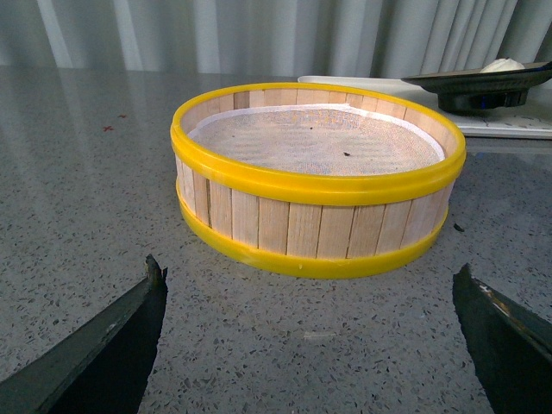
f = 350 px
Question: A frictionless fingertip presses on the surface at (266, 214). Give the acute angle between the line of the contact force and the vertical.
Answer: 89 deg

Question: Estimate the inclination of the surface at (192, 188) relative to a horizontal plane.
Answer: 90 deg

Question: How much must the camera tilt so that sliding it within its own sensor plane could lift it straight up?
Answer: 32 deg

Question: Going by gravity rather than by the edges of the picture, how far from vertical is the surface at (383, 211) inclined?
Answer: 2 deg

